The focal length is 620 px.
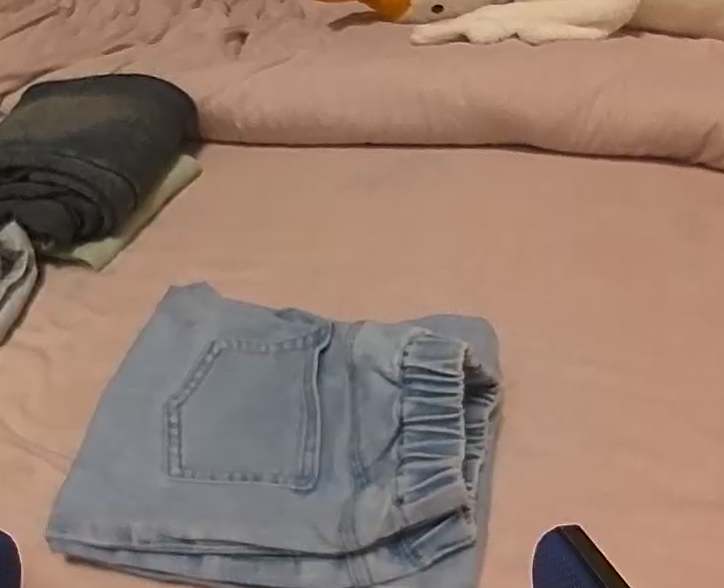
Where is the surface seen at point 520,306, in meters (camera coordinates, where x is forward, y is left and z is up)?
(0.383, -0.101, -0.007)

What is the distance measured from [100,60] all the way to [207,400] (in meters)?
0.555

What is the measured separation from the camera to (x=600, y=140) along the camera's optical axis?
0.495m

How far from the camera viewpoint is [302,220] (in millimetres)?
493

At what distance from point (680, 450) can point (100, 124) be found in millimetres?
507

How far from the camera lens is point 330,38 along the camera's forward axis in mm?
653

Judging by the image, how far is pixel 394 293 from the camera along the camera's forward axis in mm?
410

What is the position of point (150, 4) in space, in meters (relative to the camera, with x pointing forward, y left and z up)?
(0.829, 0.308, 0.454)

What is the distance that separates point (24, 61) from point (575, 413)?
758 millimetres

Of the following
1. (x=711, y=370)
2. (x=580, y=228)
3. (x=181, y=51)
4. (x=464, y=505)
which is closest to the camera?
(x=464, y=505)

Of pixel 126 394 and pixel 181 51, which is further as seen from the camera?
pixel 181 51

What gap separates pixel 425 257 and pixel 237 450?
0.205 metres

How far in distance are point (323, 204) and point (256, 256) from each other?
77 millimetres

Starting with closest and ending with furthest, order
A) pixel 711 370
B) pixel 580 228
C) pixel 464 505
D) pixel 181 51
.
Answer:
1. pixel 464 505
2. pixel 711 370
3. pixel 580 228
4. pixel 181 51

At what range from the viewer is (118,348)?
40.6 cm

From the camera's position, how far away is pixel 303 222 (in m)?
0.490

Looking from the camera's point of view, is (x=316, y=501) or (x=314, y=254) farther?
(x=314, y=254)

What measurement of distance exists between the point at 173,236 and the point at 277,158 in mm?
134

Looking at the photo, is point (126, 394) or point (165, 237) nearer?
point (126, 394)

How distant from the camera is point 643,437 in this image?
29.4 centimetres

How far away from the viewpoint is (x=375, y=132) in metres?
0.561

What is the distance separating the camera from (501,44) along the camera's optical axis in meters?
0.559

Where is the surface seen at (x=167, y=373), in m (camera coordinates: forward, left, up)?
(0.334, 0.110, -0.045)
